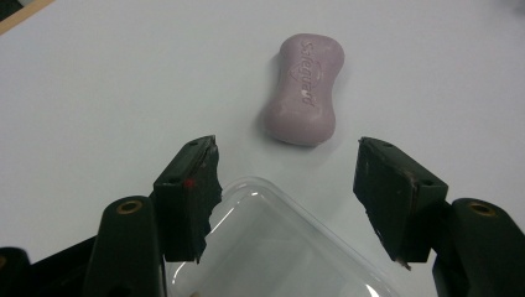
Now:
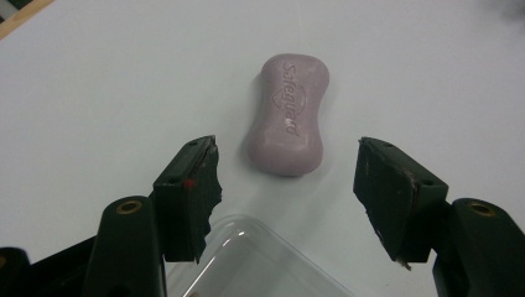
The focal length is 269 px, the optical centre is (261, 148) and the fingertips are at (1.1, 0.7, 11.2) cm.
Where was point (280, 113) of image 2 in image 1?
[296, 84]
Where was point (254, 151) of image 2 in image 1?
[270, 120]
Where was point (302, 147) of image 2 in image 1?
[317, 117]
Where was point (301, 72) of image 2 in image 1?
[318, 49]
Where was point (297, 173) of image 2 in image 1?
[311, 142]
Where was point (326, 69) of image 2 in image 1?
[341, 49]
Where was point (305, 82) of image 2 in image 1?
[321, 58]
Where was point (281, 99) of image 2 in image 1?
[298, 73]
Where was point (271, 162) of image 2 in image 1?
[287, 129]
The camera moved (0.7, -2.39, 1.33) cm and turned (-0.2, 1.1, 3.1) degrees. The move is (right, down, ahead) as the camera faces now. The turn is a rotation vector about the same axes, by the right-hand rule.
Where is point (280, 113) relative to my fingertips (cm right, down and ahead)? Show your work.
In image 1: (296, 84)
Lens distortion: small
With the camera's turn undone = (296, 84) rotated by (0.2, -1.1, -3.1) degrees = (287, 81)
Parallax in y = 81 - 113 = -32 px
Pixels from centre = 81 - 148 = -67 px
Depth = (focal length * move down - pixels from centre * move ahead) / parallax = (269 * (-2.39) - (-67) * 1.33) / (-32) = (-642.91 - (-89.11)) / (-32) = -553.8 / (-32) = 17.3 cm
Right of the camera = (x - centre x) * depth / focal length = (280 - 261) * 17.3 / 269 = 1.2 cm
Down from the camera = (y - centre y) * depth / focal length = (113 - 148) * 17.3 / 269 = -2.3 cm
From the fingertips = (right, down, depth) - fingertips = (1.2, -2.3, 17.3) - (1.1, 0.7, 11.2) = (0.1, -3.0, 6.1) cm
If I closed now, would that point be between the fingertips? no
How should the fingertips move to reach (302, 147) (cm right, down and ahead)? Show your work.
In image 1: (317, 117)
Lens distortion: small
With the camera's turn undone = (317, 117) rotated by (0.2, -1.1, -3.1) degrees = (310, 113)
Parallax in y = 113 - 147 = -34 px
Pixels from centre = 113 - 148 = -35 px
Depth = (focal length * move down - pixels from centre * move ahead) / parallax = (269 * (-2.39) - (-35) * 1.33) / (-34) = (-642.91 - (-46.55)) / (-34) = -596.36 / (-34) = 17.5 cm
Right of the camera = (x - centre x) * depth / focal length = (302 - 261) * 17.5 / 269 = 2.7 cm
Down from the camera = (y - centre y) * depth / focal length = (147 - 148) * 17.5 / 269 = -0.1 cm
From the fingertips = (right, down, depth) - fingertips = (2.7, -0.1, 17.5) - (1.1, 0.7, 11.2) = (1.6, -0.8, 6.3) cm
If I closed now, would that point be between the fingertips? no
